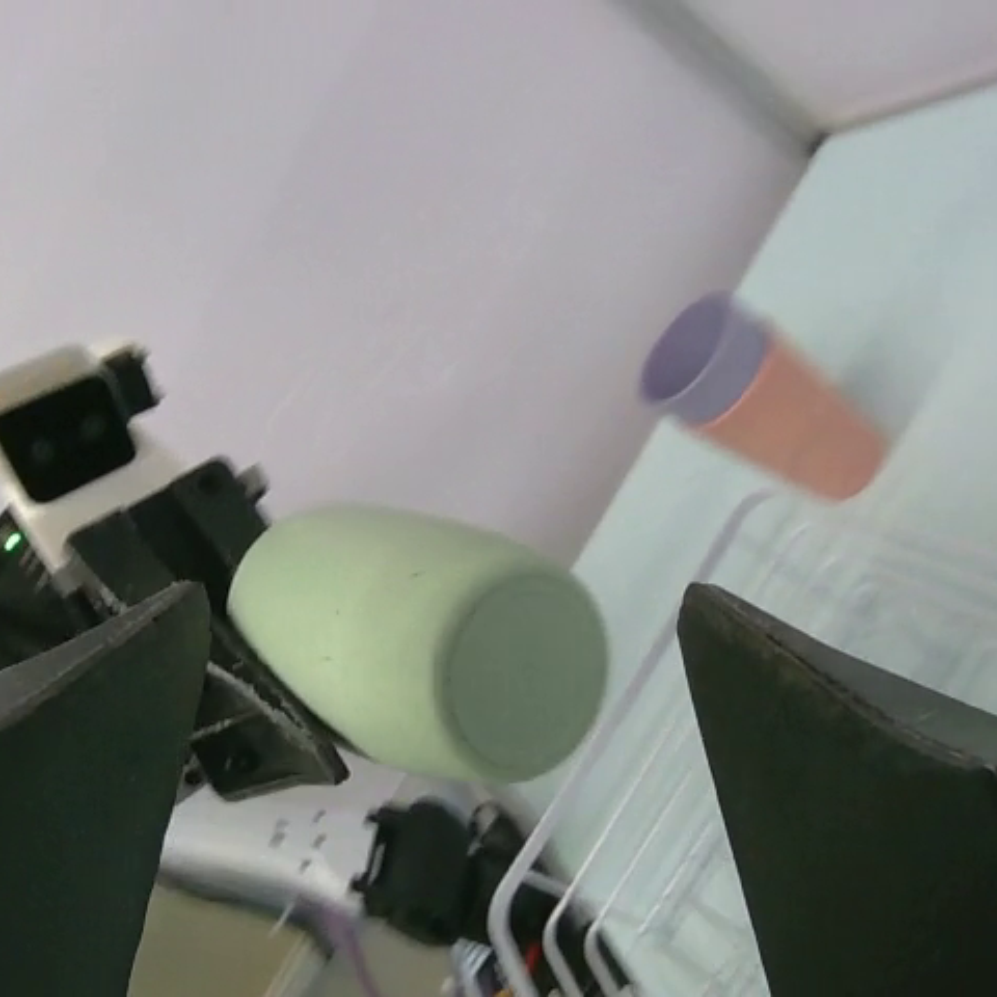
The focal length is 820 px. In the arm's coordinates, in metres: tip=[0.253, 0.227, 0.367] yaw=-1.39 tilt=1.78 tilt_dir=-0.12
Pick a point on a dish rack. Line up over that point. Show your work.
Dish rack: pixel (962, 622)
Spot straight below the gripper: right of the picture
Error right in the picture ~ 0.010 m (as if seen from straight overhead; perspective puts the point's pixel left of the landing spot)
Error up in the picture ~ 0.228 m
Picture right, in the arm's axes = (cos(yaw), sin(yaw)) = (cos(-1.39), sin(-1.39)) = (0.180, -0.984)
Picture up, in the arm's axes = (-sin(yaw), cos(yaw)) = (0.984, 0.180)
Move = error right * picture right + error up * picture up = 0.010 * (0.180, -0.984) + 0.228 * (0.984, 0.180) = (0.226, 0.031) m
New position = tip + move = (0.253, 0.227) + (0.226, 0.031) = (0.479, 0.258) m
Distance to move = sqrt(0.226**2 + 0.031**2) = 0.228 m
Lined up before moving (within 0.02 m)? 0.228 >= 0.02, so no
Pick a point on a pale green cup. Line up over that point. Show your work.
Pale green cup: pixel (435, 642)
Spot straight below the gripper: right of the picture
Error right in the picture ~ -0.022 m
Error up in the picture ~ 0.017 m
Picture right, in the arm's axes = (cos(yaw), sin(yaw)) = (cos(-1.39), sin(-1.39)) = (0.180, -0.984)
Picture up, in the arm's axes = (-sin(yaw), cos(yaw)) = (0.984, 0.180)
Move = error right * picture right + error up * picture up = -0.022 * (0.180, -0.984) + 0.017 * (0.984, 0.180) = (0.013, 0.025) m
New position = tip + move = (0.253, 0.227) + (0.013, 0.025) = (0.266, 0.252) m
Distance to move = sqrt(0.013**2 + 0.025**2) = 0.028 m
Lined up before moving (within 0.02 m)? 0.028 >= 0.02, so no
